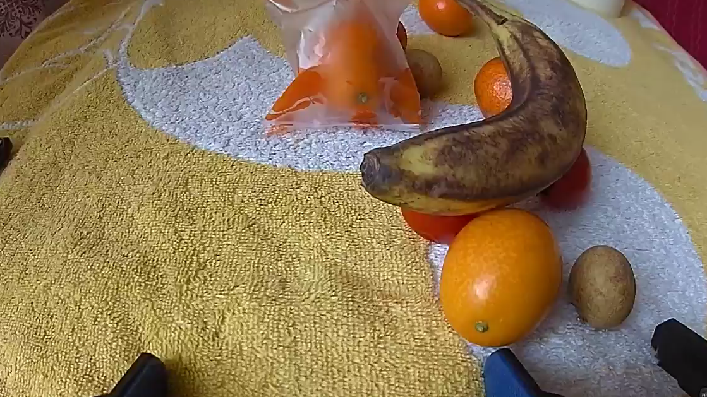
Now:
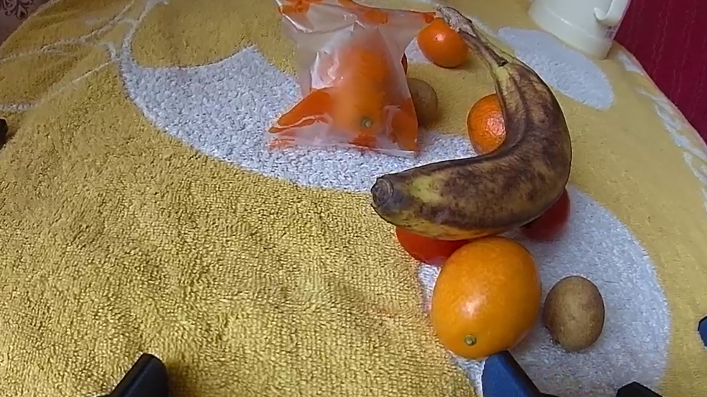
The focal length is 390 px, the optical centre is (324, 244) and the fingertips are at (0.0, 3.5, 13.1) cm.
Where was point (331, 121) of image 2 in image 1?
[326, 101]
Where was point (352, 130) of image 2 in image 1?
[349, 108]
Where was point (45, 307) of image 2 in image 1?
[49, 316]
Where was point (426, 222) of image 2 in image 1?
[422, 197]
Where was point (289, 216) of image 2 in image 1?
[288, 203]
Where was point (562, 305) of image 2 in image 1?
[588, 279]
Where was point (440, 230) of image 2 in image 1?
[440, 204]
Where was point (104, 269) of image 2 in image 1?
[103, 274]
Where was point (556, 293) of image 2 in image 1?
[581, 265]
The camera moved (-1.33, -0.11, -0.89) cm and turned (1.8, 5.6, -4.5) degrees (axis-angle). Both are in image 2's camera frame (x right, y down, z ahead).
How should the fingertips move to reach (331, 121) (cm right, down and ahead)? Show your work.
Same point in image 1: (326, 101)
Lens distortion: small
With the camera's turn undone = (326, 101) rotated by (-1.8, -5.6, 4.5) degrees = (299, 113)
Parallax in x = 299 - 331 = -32 px
Pixels from centre = 299 - 324 = -25 px
Depth = (focal length × move right - pixels from centre × move ahead) / parallax = (390 × (-1.33) - (-25) × (-0.89)) / (-32) = (-518.7 - 22.25) / (-32) = -540.95 / (-32) = 16.9 cm
Right of the camera ≈ 0.3 cm
Down from the camera ≈ -5.5 cm
Offset = (right, down, depth) - fingertips = (0.3, -5.5, 16.9) - (0.0, 3.5, 13.1) = (0.3, -9.0, 3.8) cm
Between the fingers? no
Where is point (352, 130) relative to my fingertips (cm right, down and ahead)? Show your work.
Same point in image 1: (349, 108)
Lens distortion: small
With the camera's turn undone = (349, 108) rotated by (-1.8, -5.6, 4.5) degrees = (321, 123)
Parallax in x = 321 - 352 = -31 px
Pixels from centre = 321 - 324 = -3 px
Depth = (focal length × move right - pixels from centre × move ahead) / parallax = (390 × (-1.33) - (-3) × (-0.89)) / (-31) = (-518.7 - 2.67) / (-31) = -521.37 / (-31) = 16.8 cm
Right of the camera ≈ 1.2 cm
Down from the camera ≈ -5.1 cm
Offset = (right, down, depth) - fingertips = (1.2, -5.1, 16.8) - (0.0, 3.5, 13.1) = (1.2, -8.6, 3.7) cm
Between the fingers? no
